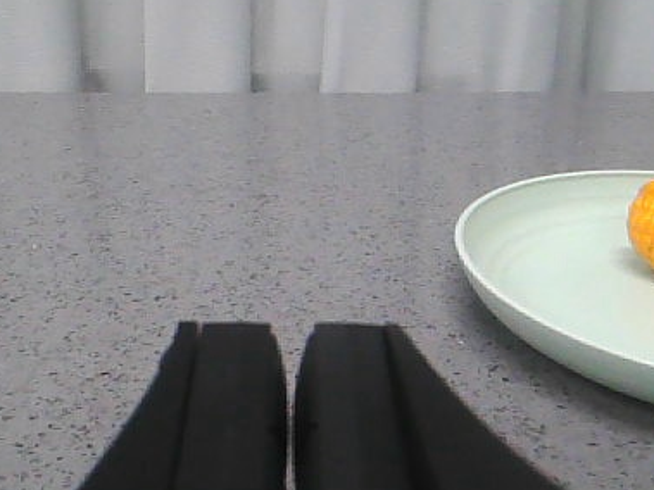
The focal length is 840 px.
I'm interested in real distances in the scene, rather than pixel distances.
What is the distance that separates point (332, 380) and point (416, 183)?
0.398 m

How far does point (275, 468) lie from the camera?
0.085 meters

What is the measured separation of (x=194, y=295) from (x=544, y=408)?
5.93 inches

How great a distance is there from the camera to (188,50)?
0.695m

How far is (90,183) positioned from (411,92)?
1.050 ft

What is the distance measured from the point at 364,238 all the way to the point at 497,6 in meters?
0.355

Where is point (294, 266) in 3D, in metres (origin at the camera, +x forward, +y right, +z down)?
(0.388, -0.015, 0.010)

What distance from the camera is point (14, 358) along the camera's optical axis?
0.313m

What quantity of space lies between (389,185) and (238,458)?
415 mm

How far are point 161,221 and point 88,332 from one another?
0.117 m

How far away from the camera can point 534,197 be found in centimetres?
41.1

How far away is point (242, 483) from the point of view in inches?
3.23

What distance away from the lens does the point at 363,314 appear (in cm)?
34.7

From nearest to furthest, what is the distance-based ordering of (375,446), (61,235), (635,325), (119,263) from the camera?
(375,446), (635,325), (119,263), (61,235)

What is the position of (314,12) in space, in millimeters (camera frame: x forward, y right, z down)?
(693, -10, -193)

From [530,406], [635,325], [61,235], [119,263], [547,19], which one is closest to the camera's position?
[530,406]

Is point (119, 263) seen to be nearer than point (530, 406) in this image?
No

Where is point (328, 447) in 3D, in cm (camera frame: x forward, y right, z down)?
(9.1, 0.0, 2.1)

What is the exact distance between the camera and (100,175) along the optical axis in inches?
20.02

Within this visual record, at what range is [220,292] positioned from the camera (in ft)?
1.193

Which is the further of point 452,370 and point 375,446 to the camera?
point 452,370

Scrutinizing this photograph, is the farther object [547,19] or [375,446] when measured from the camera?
[547,19]

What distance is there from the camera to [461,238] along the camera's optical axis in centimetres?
34.8
